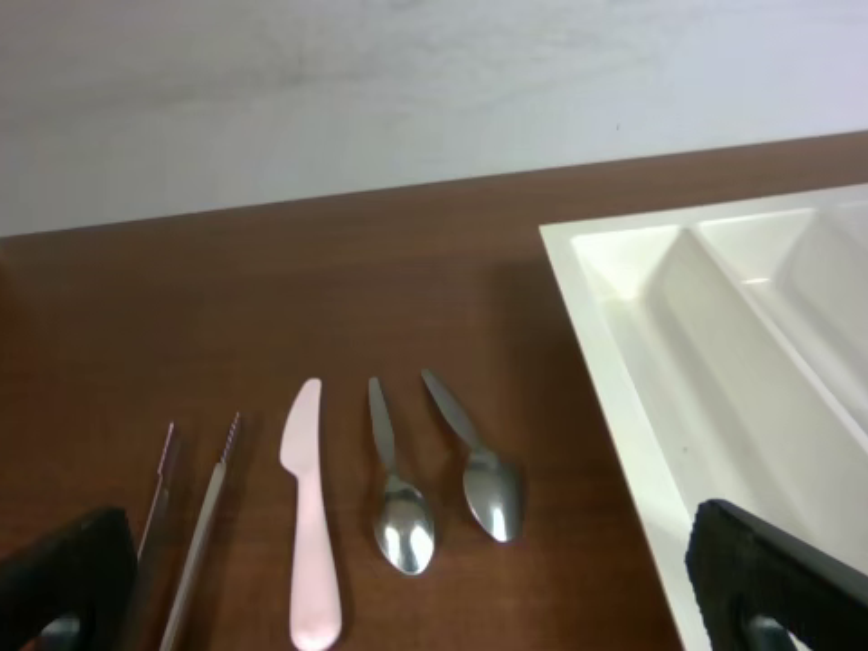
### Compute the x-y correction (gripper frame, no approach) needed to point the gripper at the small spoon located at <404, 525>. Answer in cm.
0.5 centimeters left; 12.7 centimeters down

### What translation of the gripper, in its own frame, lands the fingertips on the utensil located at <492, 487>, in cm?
3.7 centimeters right; 11.9 centimeters down; 14.7 centimeters forward

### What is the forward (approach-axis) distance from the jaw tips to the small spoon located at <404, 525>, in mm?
131 millimeters

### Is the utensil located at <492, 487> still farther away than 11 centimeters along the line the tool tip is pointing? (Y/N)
Y

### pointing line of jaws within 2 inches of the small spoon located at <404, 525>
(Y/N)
N

